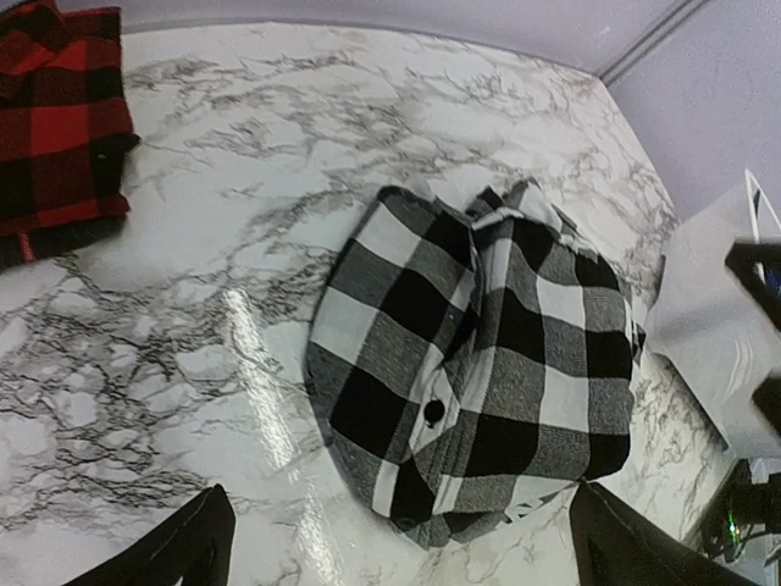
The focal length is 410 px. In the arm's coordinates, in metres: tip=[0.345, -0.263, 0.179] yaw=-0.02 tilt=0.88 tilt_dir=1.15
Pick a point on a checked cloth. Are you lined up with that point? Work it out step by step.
Checked cloth: pixel (476, 338)
Going straight down, the gripper lands at: (290, 473)
Error right in the picture ≈ 0.093 m
Error up in the picture ≈ 0.080 m
Picture right, in the arm's axes = (cos(yaw), sin(yaw)) = (cos(-0.02), sin(-0.02)) = (1.000, -0.020)
Picture up, in the arm's axes = (-sin(yaw), cos(yaw)) = (0.020, 1.000)
Move = error right * picture right + error up * picture up = 0.093 * (1.000, -0.020) + 0.080 * (0.020, 1.000) = (0.095, 0.078) m
New position = tip + move = (0.345, -0.263) + (0.095, 0.078) = (0.440, -0.185) m
Distance to move = sqrt(0.095^2 + 0.078^2) = 0.123 m
Lined up (within 0.02 m)? 0.123 >= 0.02, so no
